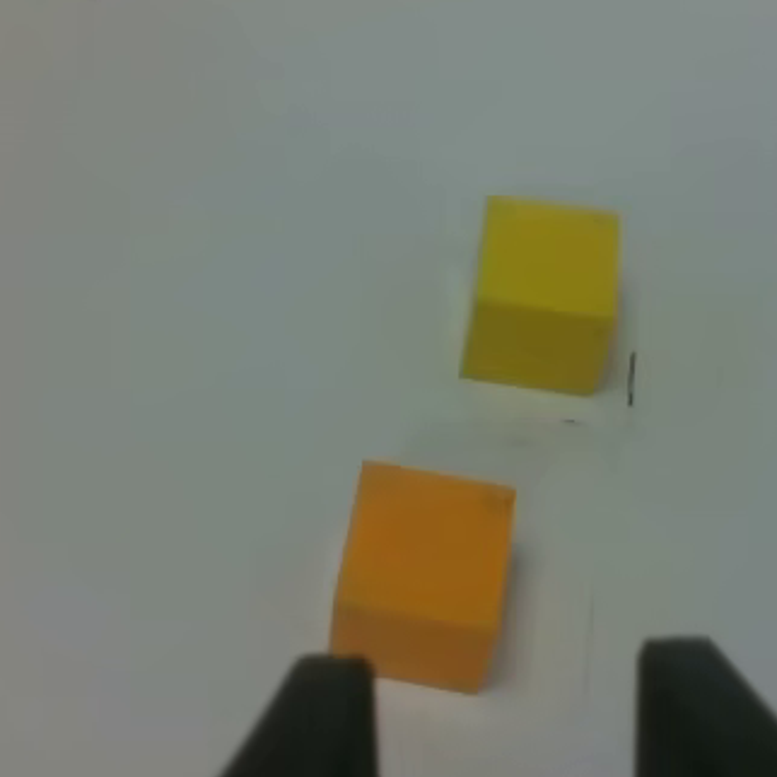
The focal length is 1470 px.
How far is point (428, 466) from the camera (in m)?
0.418
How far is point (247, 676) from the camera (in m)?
0.371
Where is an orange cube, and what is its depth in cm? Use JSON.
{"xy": [428, 575], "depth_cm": 35.3}
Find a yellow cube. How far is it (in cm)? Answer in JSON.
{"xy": [541, 288], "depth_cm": 41.1}
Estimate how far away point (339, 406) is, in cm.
42.6
